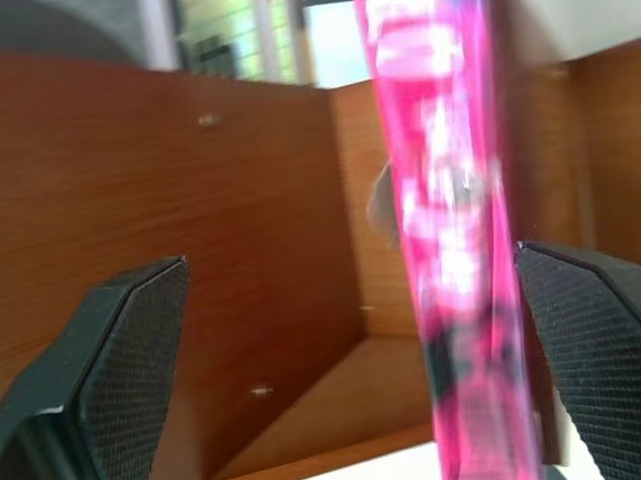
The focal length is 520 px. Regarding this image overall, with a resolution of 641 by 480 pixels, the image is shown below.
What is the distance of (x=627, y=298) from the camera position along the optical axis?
7.7 cm

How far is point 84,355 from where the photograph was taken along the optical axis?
0.069 metres

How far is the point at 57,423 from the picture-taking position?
2.42 inches

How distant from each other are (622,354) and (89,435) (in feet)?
0.247

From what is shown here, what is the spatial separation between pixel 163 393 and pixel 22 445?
0.031m

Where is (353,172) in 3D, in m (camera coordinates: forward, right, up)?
(0.465, 0.030, 0.061)

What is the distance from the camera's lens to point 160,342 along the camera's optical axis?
90 mm

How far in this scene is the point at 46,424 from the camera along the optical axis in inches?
2.41

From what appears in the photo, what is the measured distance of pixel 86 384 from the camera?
0.216ft

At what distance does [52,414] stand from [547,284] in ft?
0.284

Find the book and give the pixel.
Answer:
[438,204]

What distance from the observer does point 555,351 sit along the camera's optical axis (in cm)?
9.8

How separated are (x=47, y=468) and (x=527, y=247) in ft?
0.306

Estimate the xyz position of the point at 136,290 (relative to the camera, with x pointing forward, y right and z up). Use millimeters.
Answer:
(82, -30, -8)

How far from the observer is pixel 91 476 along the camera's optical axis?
6.5 centimetres
